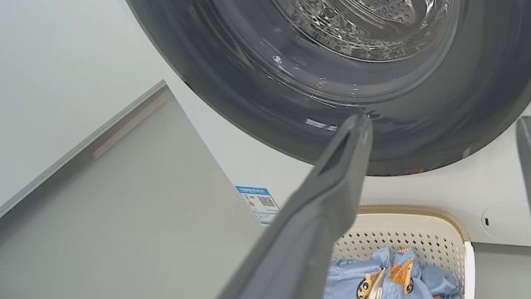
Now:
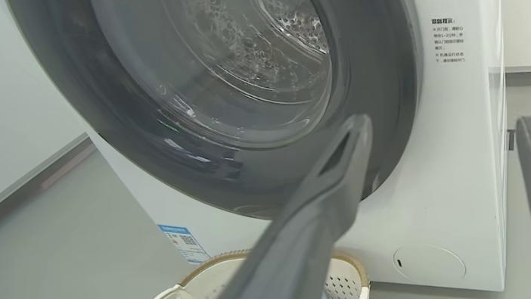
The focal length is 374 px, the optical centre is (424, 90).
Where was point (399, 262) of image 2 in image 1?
[486, 221]
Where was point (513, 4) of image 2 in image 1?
out of view
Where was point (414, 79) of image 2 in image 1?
out of view
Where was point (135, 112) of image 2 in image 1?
[232, 65]
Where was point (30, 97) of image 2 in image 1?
[80, 64]
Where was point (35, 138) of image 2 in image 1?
[87, 106]
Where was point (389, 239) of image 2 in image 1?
[482, 196]
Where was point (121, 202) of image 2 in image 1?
[178, 168]
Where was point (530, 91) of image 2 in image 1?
out of view
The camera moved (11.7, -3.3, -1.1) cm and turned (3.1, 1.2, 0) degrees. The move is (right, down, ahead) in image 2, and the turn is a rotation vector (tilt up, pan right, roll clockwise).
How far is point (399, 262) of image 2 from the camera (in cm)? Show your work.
Match in image 1: (486, 221)
Lens distortion: small
Without the rotation = (486, 221) rotated by (-3.1, -1.2, 0) degrees = (479, 244)
Shift in x = 479 - 399 = 80 px
Pixels from centre = 479 - 424 = 55 px
Depth = (focal length * move right - pixels from centre * move ahead) / shift = (374 * 11.7 - 55 * (-1.1)) / 80 = (4375.8 - (-60.5)) / 80 = 4436.3 / 80 = 55.5 cm
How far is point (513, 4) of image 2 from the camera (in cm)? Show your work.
Match in image 1: out of view, so can't triangulate
Estimated depth: about 93.7 cm
